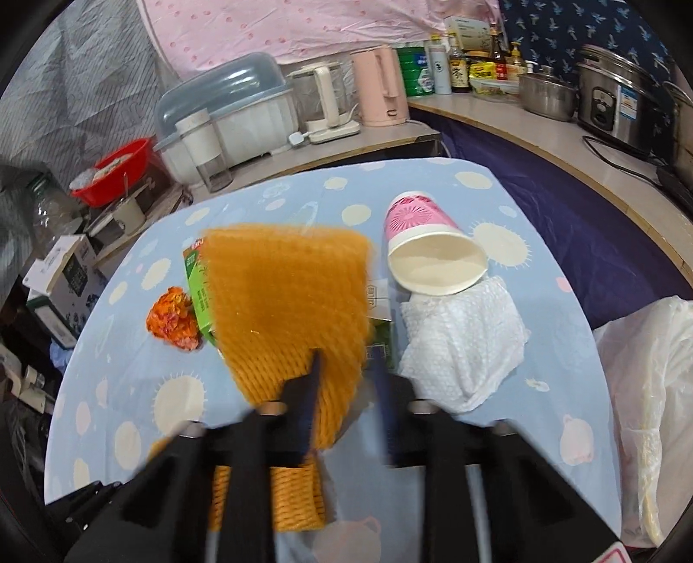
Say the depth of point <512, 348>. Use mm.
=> Around 151 millimeters.
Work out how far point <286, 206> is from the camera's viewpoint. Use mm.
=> That's 343 millimeters.
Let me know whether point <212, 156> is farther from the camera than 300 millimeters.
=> Yes
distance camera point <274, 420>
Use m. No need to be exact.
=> About 0.07 meters.
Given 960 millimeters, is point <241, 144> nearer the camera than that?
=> Yes
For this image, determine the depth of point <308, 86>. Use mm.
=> About 554 millimeters from the camera.
